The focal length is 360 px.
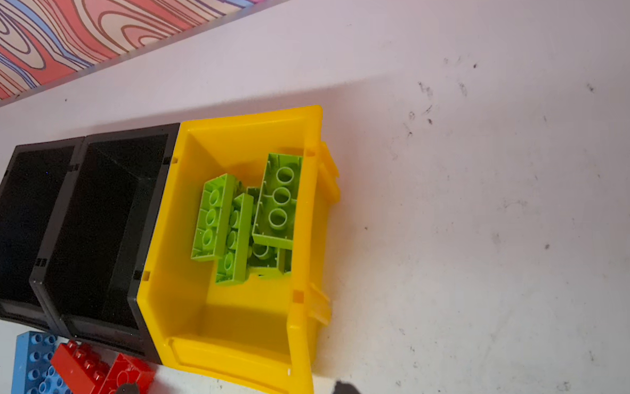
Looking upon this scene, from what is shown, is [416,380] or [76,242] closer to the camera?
[416,380]

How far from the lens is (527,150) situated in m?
0.298

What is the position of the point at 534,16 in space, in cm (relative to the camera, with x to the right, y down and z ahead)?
(17.2, -13.7, 34.2)

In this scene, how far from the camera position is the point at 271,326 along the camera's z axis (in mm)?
285

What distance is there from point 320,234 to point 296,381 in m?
0.094

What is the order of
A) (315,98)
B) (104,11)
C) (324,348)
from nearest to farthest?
(324,348) < (315,98) < (104,11)

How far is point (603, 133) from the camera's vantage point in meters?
0.291

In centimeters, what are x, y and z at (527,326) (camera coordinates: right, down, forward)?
(12.6, 7.4, 25.4)

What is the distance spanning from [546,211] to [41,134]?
2.032 feet

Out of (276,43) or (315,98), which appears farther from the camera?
(276,43)

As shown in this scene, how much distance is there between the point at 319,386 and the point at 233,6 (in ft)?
1.413

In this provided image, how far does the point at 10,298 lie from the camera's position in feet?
1.110

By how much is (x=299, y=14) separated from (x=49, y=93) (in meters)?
0.429

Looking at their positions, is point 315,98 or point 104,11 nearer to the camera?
point 315,98

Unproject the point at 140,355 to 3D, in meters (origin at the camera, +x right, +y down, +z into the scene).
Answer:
(-0.144, 0.123, 0.272)

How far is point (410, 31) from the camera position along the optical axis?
1.218ft

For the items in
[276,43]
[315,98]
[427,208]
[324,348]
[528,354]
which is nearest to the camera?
[528,354]

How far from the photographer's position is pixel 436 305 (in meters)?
0.270

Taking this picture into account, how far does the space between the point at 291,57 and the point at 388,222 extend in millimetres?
209

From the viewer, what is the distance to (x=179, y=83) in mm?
431

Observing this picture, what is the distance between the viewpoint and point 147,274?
242 mm

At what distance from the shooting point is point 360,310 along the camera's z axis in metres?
0.279

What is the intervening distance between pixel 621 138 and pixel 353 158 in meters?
0.171
